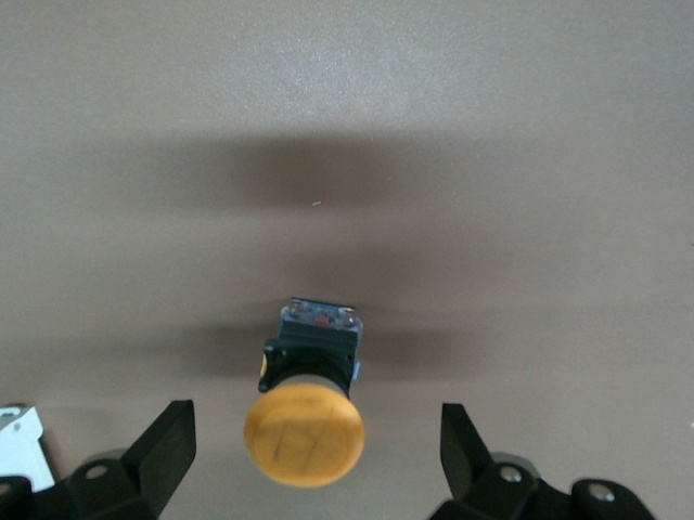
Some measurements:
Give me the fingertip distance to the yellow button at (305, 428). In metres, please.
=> 0.035
